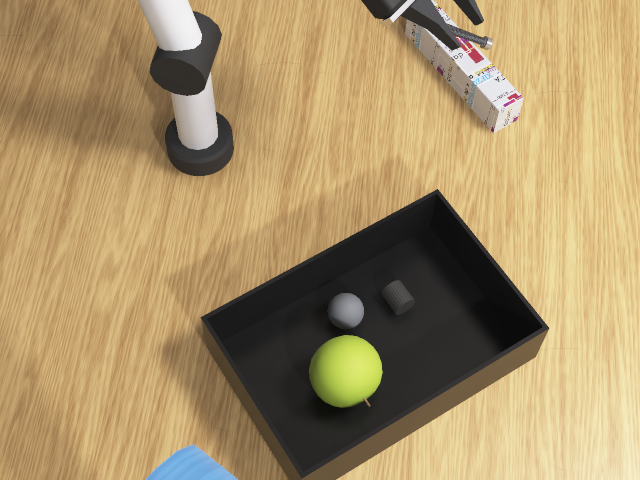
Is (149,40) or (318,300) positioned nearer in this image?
(318,300)

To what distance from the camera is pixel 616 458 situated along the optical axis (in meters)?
1.087

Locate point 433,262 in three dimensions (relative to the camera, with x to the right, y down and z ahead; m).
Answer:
(0.130, 0.026, 1.197)

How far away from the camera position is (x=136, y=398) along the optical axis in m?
1.114

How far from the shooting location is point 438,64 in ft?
4.356

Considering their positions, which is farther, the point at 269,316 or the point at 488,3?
the point at 488,3

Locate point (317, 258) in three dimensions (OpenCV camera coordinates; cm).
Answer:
(-0.3, 2.0, 111.5)

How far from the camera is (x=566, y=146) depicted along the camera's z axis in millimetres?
1283

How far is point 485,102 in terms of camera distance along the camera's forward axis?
126.9 cm

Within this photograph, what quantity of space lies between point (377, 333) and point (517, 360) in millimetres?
154

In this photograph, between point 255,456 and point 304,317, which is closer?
point 255,456

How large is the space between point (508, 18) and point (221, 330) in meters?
0.590

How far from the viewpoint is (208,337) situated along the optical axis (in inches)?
43.21

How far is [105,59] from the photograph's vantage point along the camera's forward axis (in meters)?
1.341

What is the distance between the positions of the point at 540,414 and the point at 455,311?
0.146 metres

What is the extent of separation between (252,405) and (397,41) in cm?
55.3

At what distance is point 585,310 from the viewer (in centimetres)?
117.2
